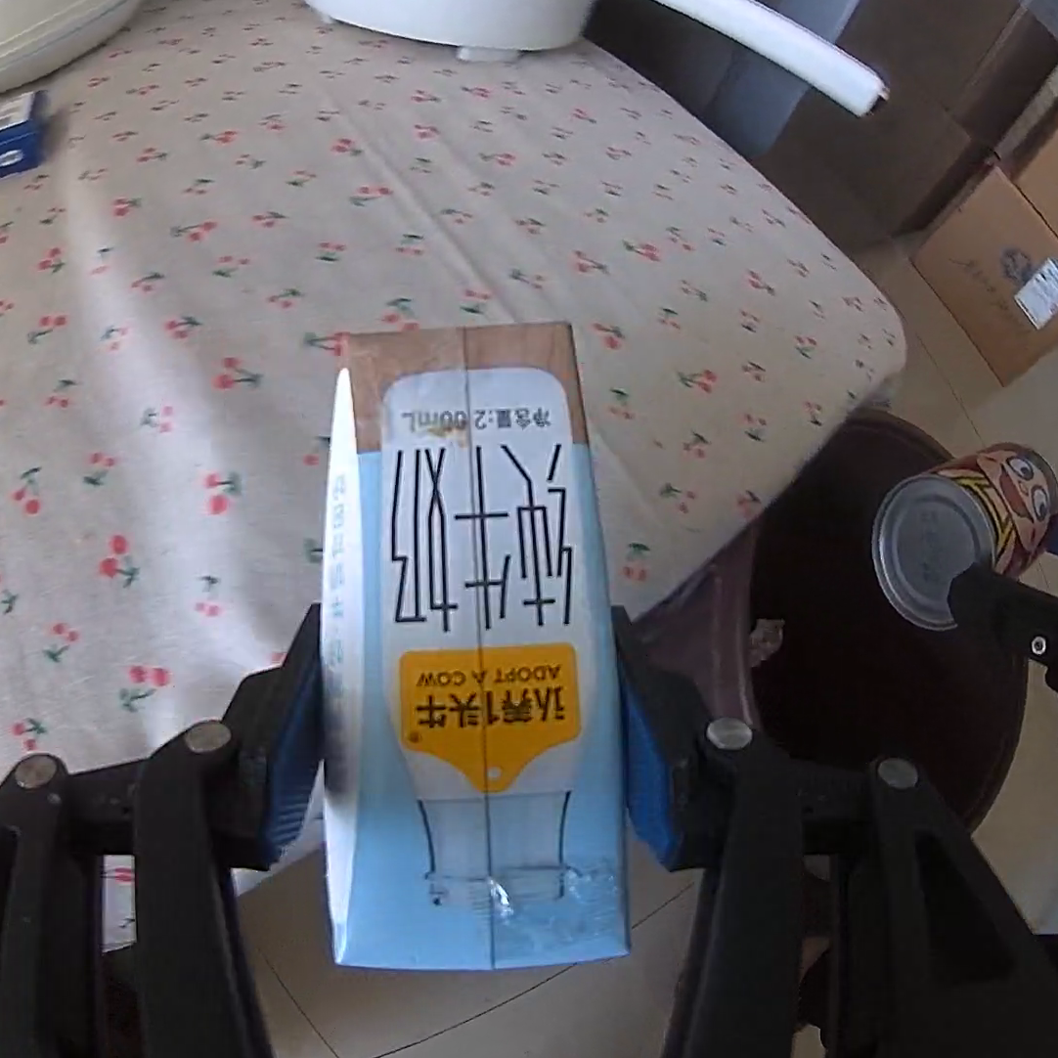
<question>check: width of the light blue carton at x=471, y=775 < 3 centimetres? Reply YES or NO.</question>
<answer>NO</answer>
